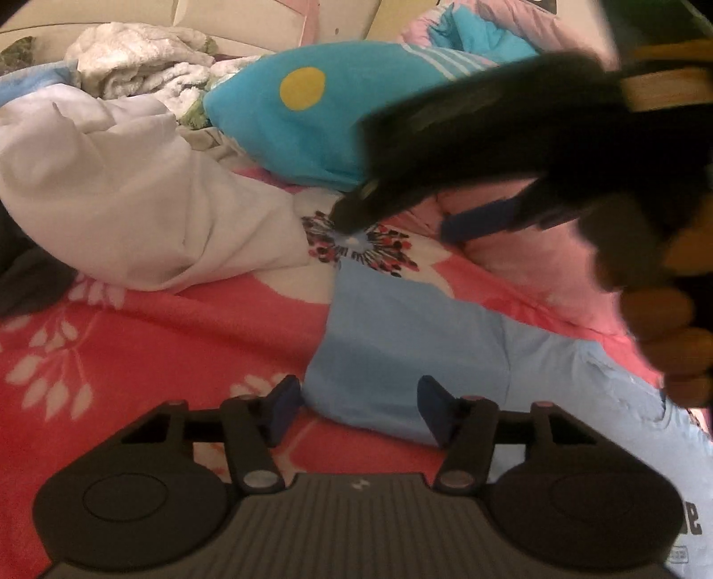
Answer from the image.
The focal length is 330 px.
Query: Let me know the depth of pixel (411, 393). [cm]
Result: 18.7 cm, roughly.
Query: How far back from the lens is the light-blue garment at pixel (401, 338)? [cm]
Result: Somewhere near 22.8 cm.
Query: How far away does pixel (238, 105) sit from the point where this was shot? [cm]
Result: Close to 35.5 cm.
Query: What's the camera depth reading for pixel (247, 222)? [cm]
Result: Estimated at 24.9 cm.
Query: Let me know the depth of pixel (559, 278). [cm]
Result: Around 33.2 cm.
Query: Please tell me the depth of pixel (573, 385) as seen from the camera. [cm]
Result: Somewhere near 25.9 cm.
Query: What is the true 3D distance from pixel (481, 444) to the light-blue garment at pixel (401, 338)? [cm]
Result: Close to 15.5 cm.
